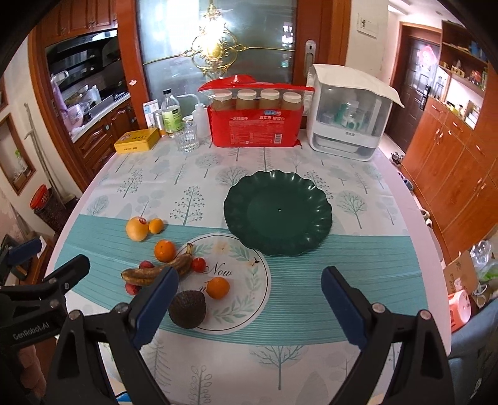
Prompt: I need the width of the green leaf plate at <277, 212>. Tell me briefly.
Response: Roughly 240 millimeters.

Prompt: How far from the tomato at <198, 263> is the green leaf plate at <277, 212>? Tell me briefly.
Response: roughly 205 millimeters

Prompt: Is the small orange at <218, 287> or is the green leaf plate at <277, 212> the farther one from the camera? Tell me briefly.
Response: The green leaf plate is the farther one.

